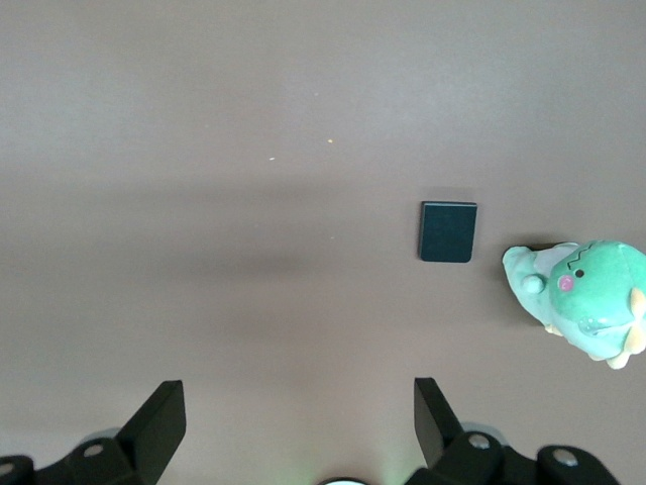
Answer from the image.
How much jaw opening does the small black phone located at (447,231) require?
7.6 centimetres.
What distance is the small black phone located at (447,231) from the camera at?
54.0 centimetres.
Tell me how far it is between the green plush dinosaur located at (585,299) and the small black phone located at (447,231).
19.1 centimetres.
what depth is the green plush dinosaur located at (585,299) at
39.2 centimetres.
